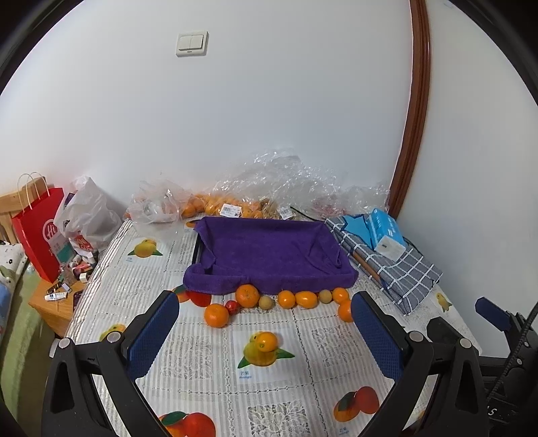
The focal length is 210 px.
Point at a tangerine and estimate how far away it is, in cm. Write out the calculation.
Pixel: (247, 294)
Endpoints: (238, 287), (256, 304)
Span in the image = √((256 − 238)² + (304 − 287)²) = 25 px
Real span ≈ 4.3 cm
Distance = focal length × real span / span in the image = 210 × 4.3 / 25 = 36.1 cm
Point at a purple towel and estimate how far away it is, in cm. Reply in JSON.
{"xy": [273, 255], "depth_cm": 47.0}
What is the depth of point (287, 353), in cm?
28.1
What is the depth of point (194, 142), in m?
0.553
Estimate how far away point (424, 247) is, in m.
0.605
